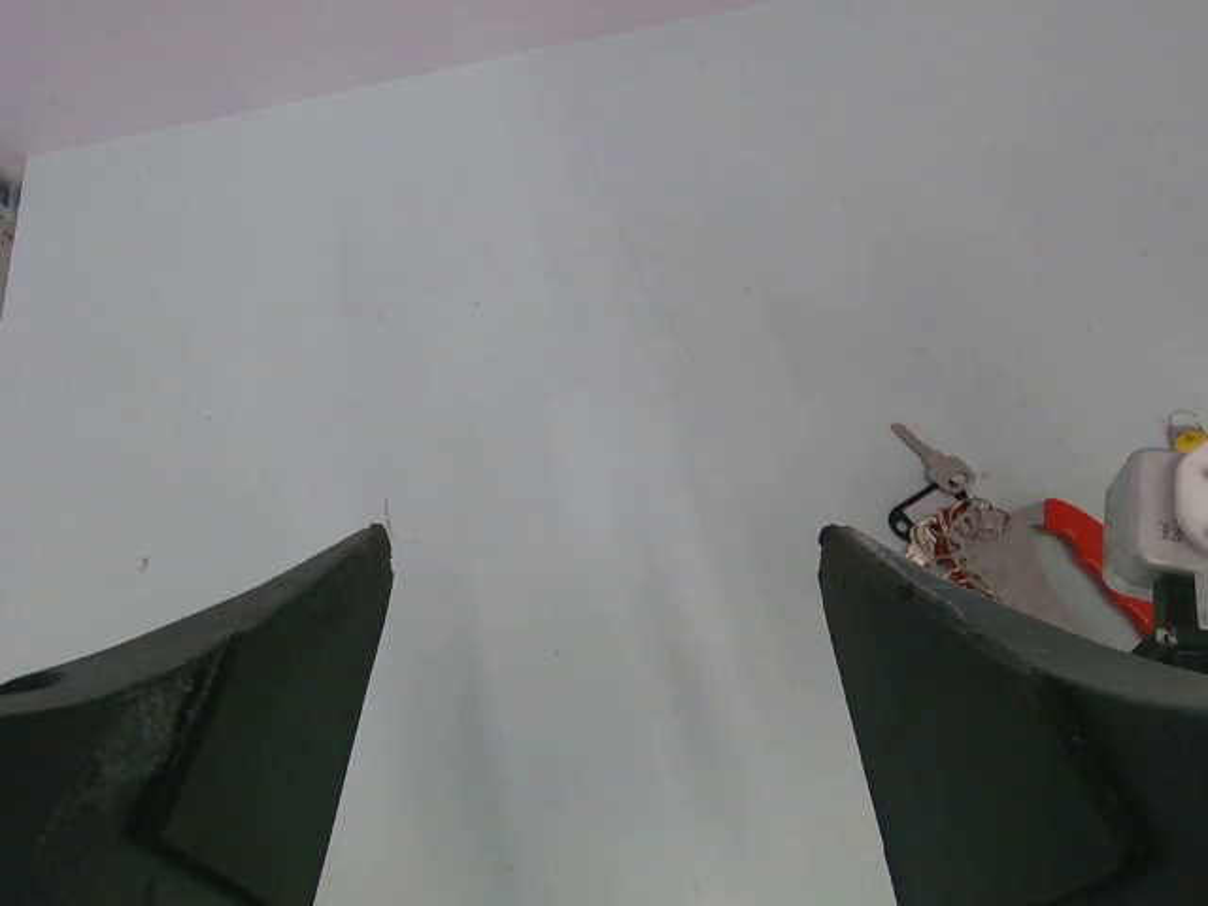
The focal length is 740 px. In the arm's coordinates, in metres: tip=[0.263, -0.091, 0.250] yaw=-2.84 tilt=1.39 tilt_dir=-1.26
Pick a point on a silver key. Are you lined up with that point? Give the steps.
Silver key: pixel (950, 472)
Where the gripper would land if lowered straight down: (633, 734)
Gap right in the picture ≈ 0.182 m
Gap up in the picture ≈ 0.136 m
Picture right, in the arm's axes = (cos(yaw), sin(yaw)) = (cos(-2.84), sin(-2.84)) = (-0.955, -0.297)
Picture up, in the arm's axes = (-sin(yaw), cos(yaw)) = (0.297, -0.955)
Move = gap right × picture right + gap up × picture up = 0.182 × (-0.955, -0.297) + 0.136 × (0.297, -0.955) = (-0.133, -0.184) m
New position = tip + move = (0.263, -0.091) + (-0.133, -0.184) = (0.130, -0.275) m
Distance to move = √((-0.133)² + (-0.184)²) = 0.227 m
Lined up (within 0.02 m)? 0.227 ≥ 0.02, so no
